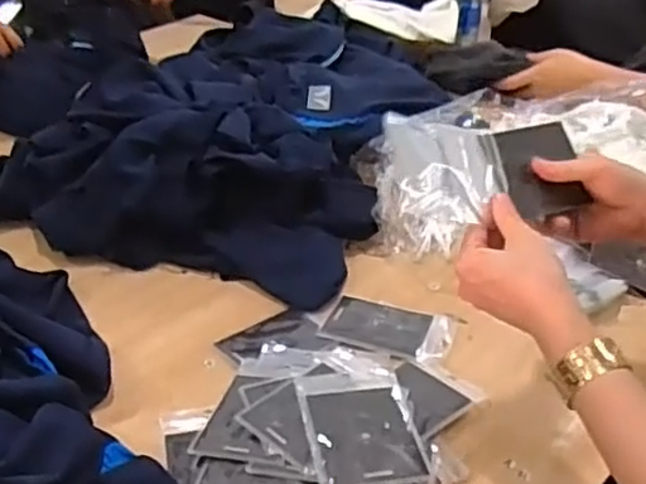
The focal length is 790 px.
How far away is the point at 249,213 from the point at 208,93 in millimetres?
173

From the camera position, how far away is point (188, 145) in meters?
0.92

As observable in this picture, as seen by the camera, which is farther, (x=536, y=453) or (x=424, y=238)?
(x=424, y=238)

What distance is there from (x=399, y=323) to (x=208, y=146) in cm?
29.7

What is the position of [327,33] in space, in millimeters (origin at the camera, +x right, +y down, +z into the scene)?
(5, -322, 1252)

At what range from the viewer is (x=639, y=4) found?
1.57 meters

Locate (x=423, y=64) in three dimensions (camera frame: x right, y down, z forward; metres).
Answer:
(0.162, -0.288, 1.326)

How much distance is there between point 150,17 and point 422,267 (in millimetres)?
963

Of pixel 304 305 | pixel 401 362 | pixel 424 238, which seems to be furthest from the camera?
pixel 424 238

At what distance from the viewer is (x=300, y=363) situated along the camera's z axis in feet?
2.37

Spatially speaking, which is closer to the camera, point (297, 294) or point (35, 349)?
point (35, 349)

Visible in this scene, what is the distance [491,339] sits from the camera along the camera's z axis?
79.0cm

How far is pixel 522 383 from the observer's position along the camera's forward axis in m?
0.73

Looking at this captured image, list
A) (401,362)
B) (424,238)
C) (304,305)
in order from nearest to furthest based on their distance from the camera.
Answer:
(401,362) → (304,305) → (424,238)

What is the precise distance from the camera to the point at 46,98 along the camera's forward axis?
49.07 inches

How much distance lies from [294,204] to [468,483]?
1.345 ft

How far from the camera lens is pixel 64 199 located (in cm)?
88.2

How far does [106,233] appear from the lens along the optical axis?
0.89m

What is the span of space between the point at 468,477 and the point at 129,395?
0.31 metres

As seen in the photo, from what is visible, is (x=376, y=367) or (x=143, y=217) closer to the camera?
(x=376, y=367)

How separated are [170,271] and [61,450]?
1.175 feet

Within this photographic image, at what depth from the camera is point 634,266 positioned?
877 millimetres

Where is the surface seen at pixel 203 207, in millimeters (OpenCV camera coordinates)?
(-139, -39, 912)
